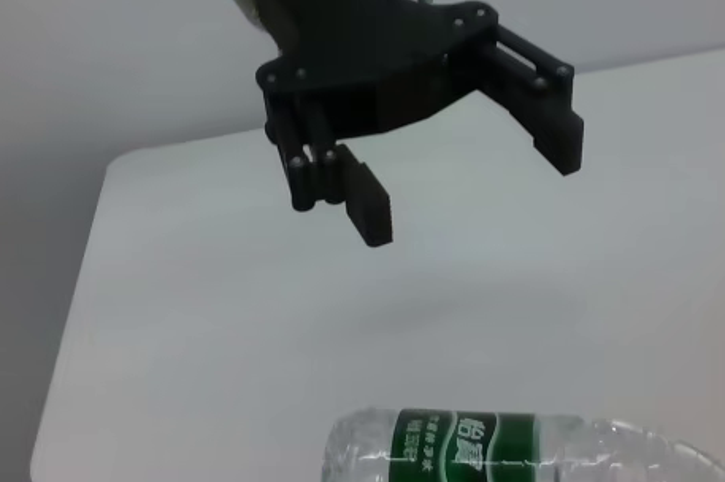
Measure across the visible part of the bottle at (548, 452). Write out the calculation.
Physical size ~ 14.3 cm
Endpoints: (324, 452), (705, 452)
Apparent size = 705 - 324 = 381 px
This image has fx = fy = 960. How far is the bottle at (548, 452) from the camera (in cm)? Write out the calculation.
Distance from the camera = focal length * physical size / apparent size = 960 * 14.3 / 381 = 36.0 cm
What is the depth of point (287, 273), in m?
0.612
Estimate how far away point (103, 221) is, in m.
0.719
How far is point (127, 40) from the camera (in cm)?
83.2
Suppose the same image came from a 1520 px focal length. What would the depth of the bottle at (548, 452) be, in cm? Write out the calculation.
Distance from the camera = focal length * physical size / apparent size = 1520 * 14.3 / 381 = 57.0 cm
